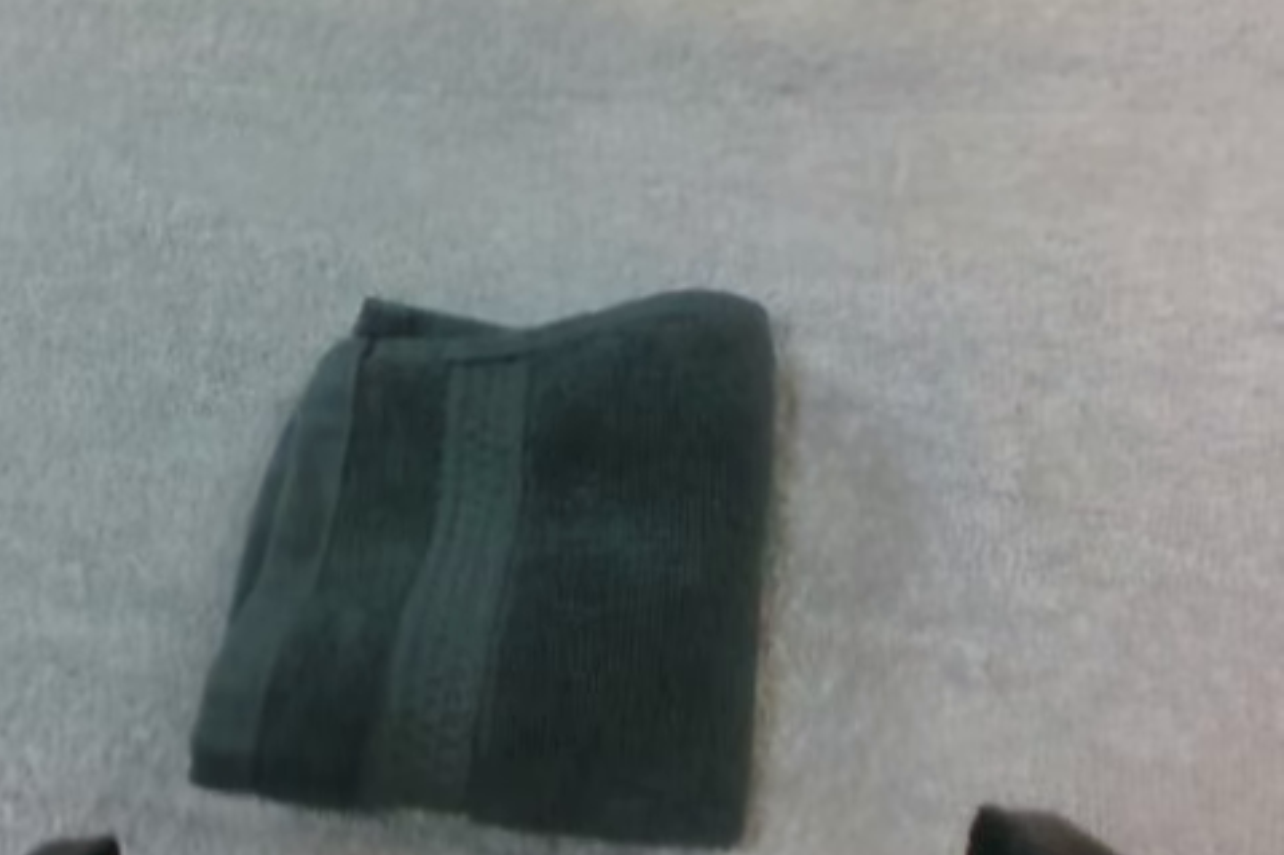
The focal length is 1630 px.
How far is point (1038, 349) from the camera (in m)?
0.45
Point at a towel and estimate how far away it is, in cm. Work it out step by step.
Location: (507, 599)
Endpoints: (250, 518), (763, 579)
Size in the image = √((763 - 250)² + (579 - 518)²) = 517 px
Physical size ≈ 15.3 cm
Distance = focal length · physical size / size in the image = 1630 · 15.3 / 517 = 48.2 cm
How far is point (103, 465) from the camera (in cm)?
50.5
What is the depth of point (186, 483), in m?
0.49
